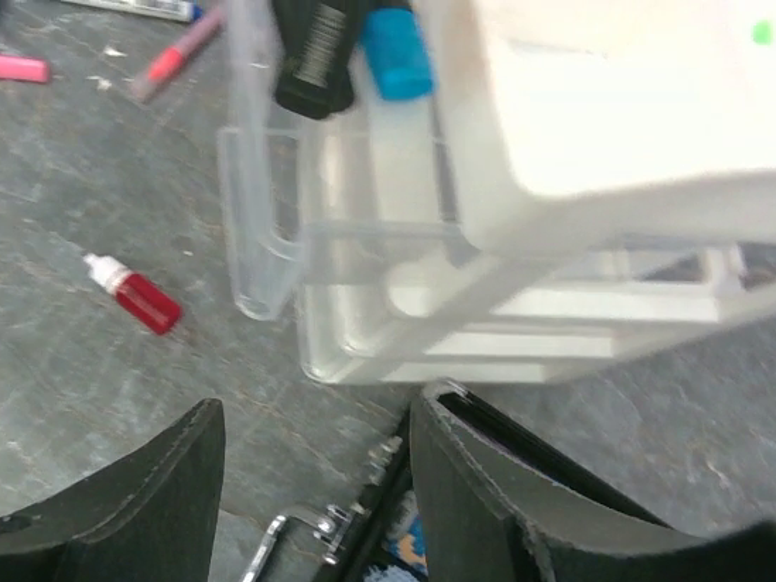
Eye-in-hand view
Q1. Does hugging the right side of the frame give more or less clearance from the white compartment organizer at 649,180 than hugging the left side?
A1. less

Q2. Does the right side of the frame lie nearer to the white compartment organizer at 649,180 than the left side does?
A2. yes

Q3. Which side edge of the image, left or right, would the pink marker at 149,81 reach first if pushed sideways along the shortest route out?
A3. left

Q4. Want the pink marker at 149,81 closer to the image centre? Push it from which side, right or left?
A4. left

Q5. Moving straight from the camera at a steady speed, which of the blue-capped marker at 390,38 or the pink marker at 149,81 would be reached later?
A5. the pink marker

